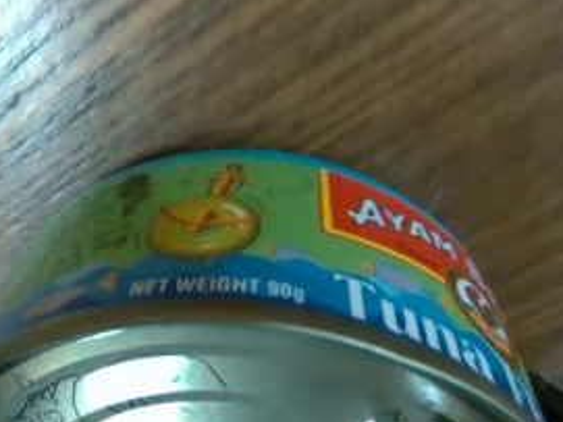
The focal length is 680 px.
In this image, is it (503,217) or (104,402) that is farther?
(503,217)

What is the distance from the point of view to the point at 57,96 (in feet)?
0.278

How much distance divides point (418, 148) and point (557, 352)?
39mm

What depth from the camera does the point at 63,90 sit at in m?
0.084

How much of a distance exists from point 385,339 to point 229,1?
4.2 cm

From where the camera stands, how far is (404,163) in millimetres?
87

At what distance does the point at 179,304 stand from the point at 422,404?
0.025 m

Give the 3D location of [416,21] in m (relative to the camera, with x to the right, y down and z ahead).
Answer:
(0.015, -0.022, 0.077)

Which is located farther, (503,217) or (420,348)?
(503,217)

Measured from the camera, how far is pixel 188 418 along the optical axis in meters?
0.070

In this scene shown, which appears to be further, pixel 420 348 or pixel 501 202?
pixel 501 202

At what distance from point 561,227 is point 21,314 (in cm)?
6.7

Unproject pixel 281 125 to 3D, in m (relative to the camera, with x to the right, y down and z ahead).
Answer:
(0.000, -0.011, 0.085)

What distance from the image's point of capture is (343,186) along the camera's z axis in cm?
8.2

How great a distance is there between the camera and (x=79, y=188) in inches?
3.61

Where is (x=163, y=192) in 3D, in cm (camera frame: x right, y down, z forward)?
(-1.4, -0.2, 7.8)

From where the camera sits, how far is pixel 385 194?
0.278 ft

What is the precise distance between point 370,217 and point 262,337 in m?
0.022

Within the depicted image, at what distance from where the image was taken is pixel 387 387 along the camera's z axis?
0.217ft

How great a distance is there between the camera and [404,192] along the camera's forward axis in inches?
3.49
